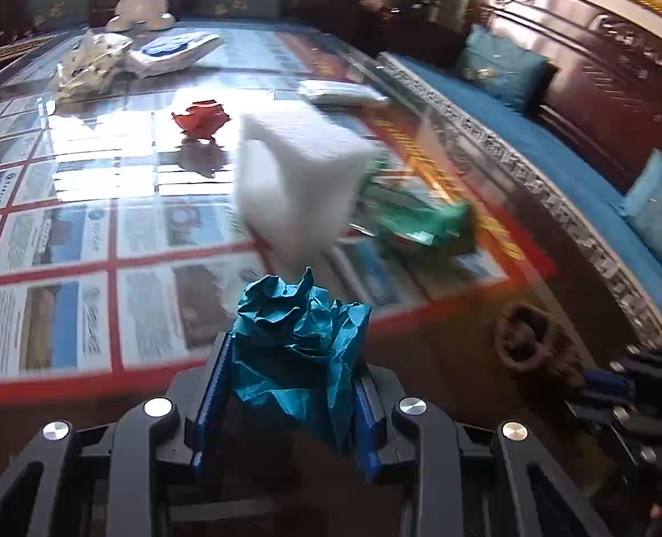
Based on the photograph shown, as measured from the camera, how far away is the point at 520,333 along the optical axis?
0.148 meters

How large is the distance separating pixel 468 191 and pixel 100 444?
413 millimetres

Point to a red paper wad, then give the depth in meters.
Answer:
[201, 120], 0.294 meters

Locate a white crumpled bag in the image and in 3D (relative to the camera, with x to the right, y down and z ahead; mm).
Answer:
(90, 63), at (-329, -290, 341)

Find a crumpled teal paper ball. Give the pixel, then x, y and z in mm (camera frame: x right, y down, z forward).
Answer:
(300, 341), at (-9, 21, 100)

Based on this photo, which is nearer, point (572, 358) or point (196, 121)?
point (572, 358)

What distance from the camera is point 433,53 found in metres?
1.465

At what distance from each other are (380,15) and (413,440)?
1.801m

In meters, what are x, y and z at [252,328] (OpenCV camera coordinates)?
(-0.024, 0.018, 0.103)

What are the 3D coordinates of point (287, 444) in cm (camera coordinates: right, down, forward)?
(-1.9, 8.6, 15.4)

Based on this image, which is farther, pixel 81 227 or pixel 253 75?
pixel 253 75

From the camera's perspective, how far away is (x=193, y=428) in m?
0.069

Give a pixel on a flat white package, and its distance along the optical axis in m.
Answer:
(172, 49), 0.449 m

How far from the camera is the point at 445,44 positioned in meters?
1.443

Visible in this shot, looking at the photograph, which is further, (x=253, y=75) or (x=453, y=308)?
(x=253, y=75)

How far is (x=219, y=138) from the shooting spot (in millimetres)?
334

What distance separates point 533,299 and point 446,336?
0.398 feet

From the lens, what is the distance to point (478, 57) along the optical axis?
1360 millimetres

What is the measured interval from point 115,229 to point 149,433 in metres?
0.200

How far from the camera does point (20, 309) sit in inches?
5.86

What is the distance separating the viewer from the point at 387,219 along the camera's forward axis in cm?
26.4
